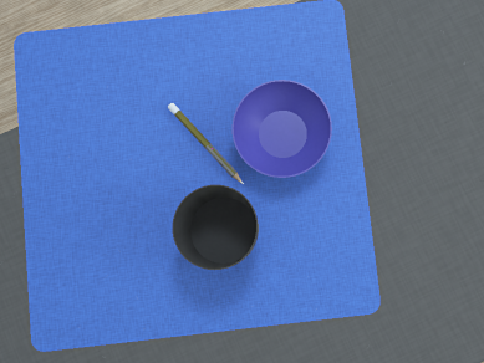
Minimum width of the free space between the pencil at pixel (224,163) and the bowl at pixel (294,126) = 1.2 inches
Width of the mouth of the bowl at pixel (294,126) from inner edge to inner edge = 4.7 inches
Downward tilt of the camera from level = 81 degrees
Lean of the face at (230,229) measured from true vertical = 90 degrees
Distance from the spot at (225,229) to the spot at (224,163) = 3.3 inches
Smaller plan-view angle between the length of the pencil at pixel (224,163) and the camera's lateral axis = 48 degrees
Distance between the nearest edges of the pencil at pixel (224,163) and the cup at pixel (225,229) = 0.8 inches
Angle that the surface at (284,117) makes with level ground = 1 degree
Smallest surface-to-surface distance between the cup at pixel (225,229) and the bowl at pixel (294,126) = 1.4 inches
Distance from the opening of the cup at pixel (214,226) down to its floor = 3.1 inches
